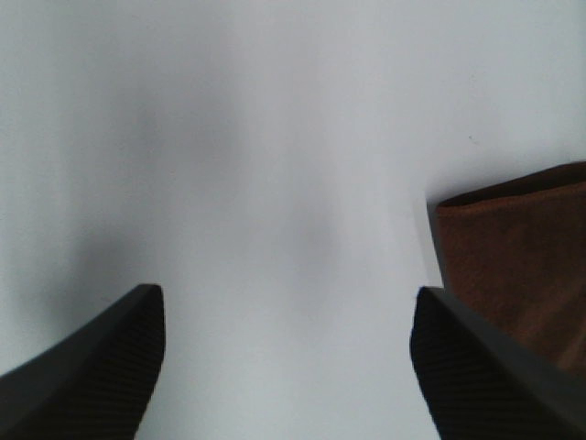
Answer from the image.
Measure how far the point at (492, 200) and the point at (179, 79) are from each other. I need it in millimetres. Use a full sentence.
The 3D distance between the point at (492, 200) and the point at (179, 79) comes to 197 mm.
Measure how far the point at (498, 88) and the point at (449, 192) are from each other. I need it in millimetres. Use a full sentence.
The 3D distance between the point at (498, 88) and the point at (449, 192) comes to 77 mm.
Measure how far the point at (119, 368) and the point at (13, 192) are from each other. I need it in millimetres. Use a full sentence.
The 3D distance between the point at (119, 368) and the point at (13, 192) comes to 138 mm.
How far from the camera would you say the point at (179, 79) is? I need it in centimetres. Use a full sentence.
The z-distance from the camera to the point at (179, 79) is 22.1 cm.
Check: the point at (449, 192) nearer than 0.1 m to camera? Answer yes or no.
no
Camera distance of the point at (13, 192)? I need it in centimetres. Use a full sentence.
The z-distance from the camera to the point at (13, 192) is 19.5 cm.
